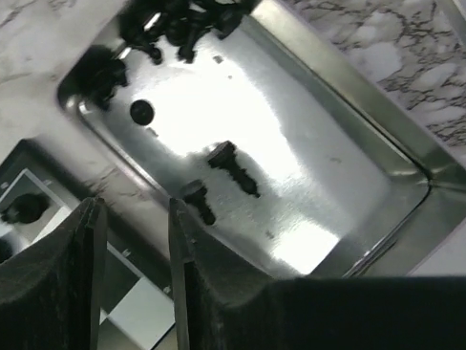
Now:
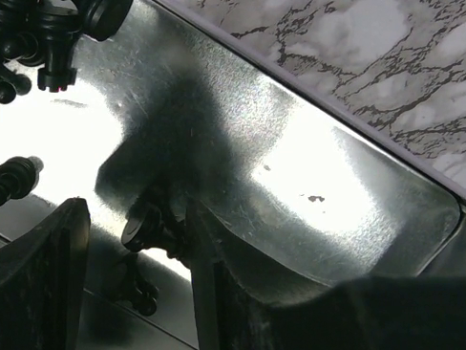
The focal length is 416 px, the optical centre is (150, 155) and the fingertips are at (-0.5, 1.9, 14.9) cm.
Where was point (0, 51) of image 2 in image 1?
[162, 29]
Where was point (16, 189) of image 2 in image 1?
[140, 120]
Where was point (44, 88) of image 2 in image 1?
[182, 59]
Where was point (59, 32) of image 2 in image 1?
[202, 23]
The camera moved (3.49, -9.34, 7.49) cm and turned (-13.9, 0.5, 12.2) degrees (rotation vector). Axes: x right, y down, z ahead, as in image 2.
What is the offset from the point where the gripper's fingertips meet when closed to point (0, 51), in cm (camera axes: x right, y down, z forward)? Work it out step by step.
Same point in image 1: (162, 29)
Lens distortion: small
Corrected for the turn = (162, 29) rotated by (13.9, -0.5, -12.2) degrees = (118, -91)
Shift in y = -91 − 51 = -142 px
Pixels from centre = -91 − 155 = -246 px
Depth = (focal length × move down − pixels from centre × move ahead) ÷ shift = (416 × (-9.34) − (-246) × 7.49) ÷ (-142) = (-3885.44 − (-1842.54)) ÷ (-142) = -2042.9 ÷ (-142) = 14.4 cm
Right of the camera = (x − centre x) × depth ÷ focal length = (0 − 150) × 14.4 ÷ 416 = -5.2 cm
Down from the camera = (y − centre y) × depth ÷ focal length = (51 − 155) × 14.4 ÷ 416 = -3.6 cm
Offset = (right, down, depth) − fingertips = (-5.2, -3.6, 14.4) − (-0.5, 1.9, 14.9) = (-4.7, -5.5, -0.5) cm
Is that point where the fingertips would close? no
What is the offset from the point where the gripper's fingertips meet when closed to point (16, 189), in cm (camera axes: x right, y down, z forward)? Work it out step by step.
Same point in image 1: (140, 120)
Lens distortion: small
Corrected for the turn = (140, 120) rotated by (13.9, -0.5, -12.2) degrees = (117, 18)
Shift in y = 18 − 189 = -171 px
Pixels from centre = 18 − 155 = -137 px
Depth = (focal length × move down − pixels from centre × move ahead) ÷ shift = (416 × (-9.34) − (-137) × 7.49) ÷ (-171) = (-3885.44 − (-1026.13)) ÷ (-171) = -2859.31 ÷ (-171) = 16.7 cm
Right of the camera = (x − centre x) × depth ÷ focal length = (16 − 150) × 16.7 ÷ 416 = -5.4 cm
Down from the camera = (y − centre y) × depth ÷ focal length = (189 − 155) × 16.7 ÷ 416 = 1.4 cm
Offset = (right, down, depth) − fingertips = (-5.4, 1.4, 16.7) − (-0.5, 1.9, 14.9) = (-4.9, -0.5, 1.8) cm
Is that point where the fingertips would close? no
